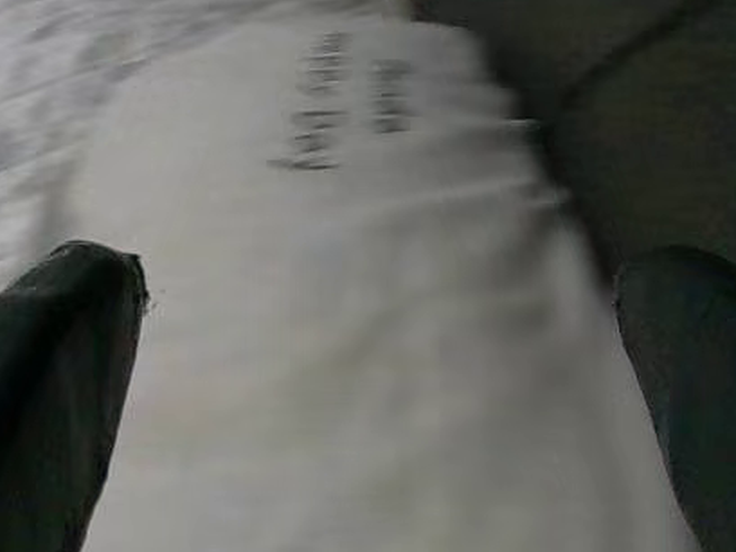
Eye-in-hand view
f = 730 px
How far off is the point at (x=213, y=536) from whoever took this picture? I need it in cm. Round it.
23
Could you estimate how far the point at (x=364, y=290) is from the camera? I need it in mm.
291
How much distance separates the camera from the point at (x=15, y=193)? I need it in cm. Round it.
57
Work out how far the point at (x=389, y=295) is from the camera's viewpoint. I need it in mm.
290
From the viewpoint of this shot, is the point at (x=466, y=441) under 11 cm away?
No
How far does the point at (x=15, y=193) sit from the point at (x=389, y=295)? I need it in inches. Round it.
16
